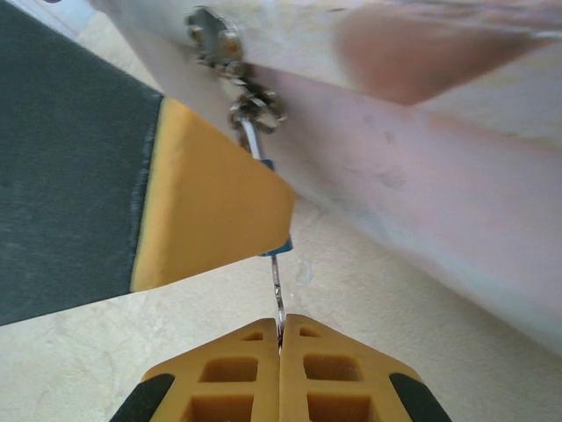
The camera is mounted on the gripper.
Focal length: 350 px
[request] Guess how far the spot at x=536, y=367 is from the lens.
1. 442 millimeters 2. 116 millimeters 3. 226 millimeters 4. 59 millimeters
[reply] 2
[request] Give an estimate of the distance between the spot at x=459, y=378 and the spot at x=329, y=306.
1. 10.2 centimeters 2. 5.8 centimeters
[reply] 2
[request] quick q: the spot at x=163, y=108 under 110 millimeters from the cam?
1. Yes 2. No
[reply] 1
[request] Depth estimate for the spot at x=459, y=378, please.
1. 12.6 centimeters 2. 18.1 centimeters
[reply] 1
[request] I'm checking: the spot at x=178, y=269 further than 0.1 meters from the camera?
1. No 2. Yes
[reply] 1
